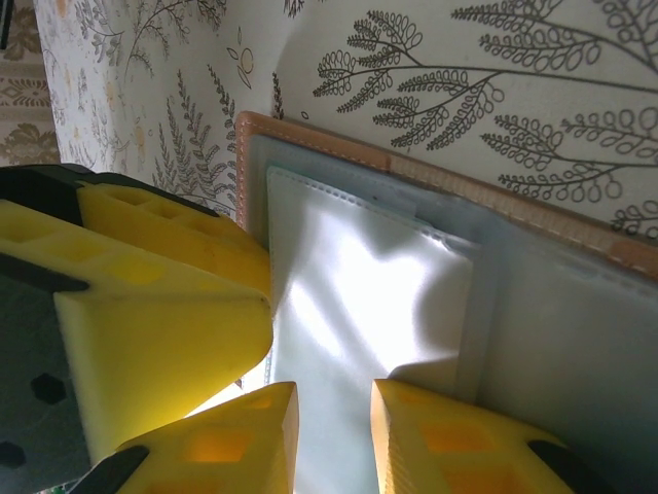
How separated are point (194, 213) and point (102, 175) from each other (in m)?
0.03

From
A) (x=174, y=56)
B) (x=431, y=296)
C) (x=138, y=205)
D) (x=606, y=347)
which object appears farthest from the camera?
(x=174, y=56)

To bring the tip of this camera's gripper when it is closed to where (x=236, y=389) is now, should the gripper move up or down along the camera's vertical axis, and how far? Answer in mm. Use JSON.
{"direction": "down", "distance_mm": 28}

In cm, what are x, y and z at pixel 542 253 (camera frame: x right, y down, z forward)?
(3.4, 0.1, 6.5)

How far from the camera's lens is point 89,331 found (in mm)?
64

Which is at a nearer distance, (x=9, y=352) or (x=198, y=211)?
(x=9, y=352)

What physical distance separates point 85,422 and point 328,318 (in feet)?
0.19

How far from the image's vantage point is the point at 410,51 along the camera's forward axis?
0.08m

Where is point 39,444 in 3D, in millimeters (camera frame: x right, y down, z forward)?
(-52, 35, 70)

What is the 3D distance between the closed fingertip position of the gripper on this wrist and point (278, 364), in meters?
0.04

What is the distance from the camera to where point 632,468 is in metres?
0.06

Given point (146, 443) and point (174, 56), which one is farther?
point (174, 56)

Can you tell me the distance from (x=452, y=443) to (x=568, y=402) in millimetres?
20

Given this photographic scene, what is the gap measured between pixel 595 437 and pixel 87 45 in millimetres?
341

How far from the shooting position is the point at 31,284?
63 mm

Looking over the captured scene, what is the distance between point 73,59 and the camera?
315mm

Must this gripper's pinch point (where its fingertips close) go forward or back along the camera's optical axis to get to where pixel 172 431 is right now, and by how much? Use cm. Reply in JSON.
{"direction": "back", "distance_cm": 2.6}

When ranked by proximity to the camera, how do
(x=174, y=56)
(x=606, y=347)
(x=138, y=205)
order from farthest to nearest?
(x=174, y=56)
(x=138, y=205)
(x=606, y=347)

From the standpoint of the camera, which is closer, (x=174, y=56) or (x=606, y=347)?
(x=606, y=347)

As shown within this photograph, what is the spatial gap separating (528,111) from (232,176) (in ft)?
0.35

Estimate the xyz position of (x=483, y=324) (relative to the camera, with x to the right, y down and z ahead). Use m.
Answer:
(0.028, 0.014, 0.074)

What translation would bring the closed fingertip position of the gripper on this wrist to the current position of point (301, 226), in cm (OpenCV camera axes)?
(-0.9, -4.1, 1.3)

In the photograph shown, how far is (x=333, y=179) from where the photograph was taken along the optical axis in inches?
3.84

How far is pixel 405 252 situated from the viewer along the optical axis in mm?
82

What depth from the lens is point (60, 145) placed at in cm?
45.5

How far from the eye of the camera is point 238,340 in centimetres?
8.4

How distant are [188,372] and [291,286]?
0.04 metres
